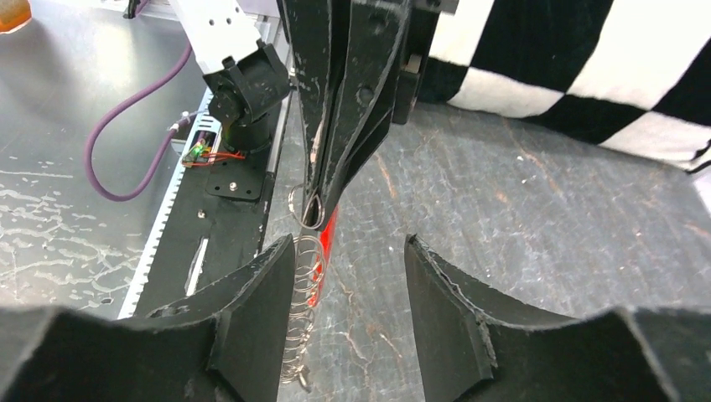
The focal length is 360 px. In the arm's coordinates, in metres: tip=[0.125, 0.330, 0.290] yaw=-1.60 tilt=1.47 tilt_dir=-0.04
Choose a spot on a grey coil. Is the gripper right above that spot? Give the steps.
Grey coil: at (307, 243)
Going straight down, the gripper lands at: (308, 361)
Gap right in the image ~ -0.017 m
Gap up in the image ~ 0.019 m
Image right, in the arm's axes = (cos(yaw), sin(yaw)) = (cos(-1.60), sin(-1.60)) = (-0.029, -1.000)
Image up, in the arm's axes = (-sin(yaw), cos(yaw)) = (1.000, -0.029)
Move = gap right * image right + gap up * image up = -0.017 * (-0.029, -1.000) + 0.019 * (1.000, -0.029) = (0.019, 0.016) m
Goal = tip + move = (0.125, 0.330) + (0.019, 0.016) = (0.144, 0.346) m
Distance to move = sqrt(0.019**2 + 0.016**2) = 0.025 m
Lined up (within 0.02 m)? 0.025 >= 0.02, so no
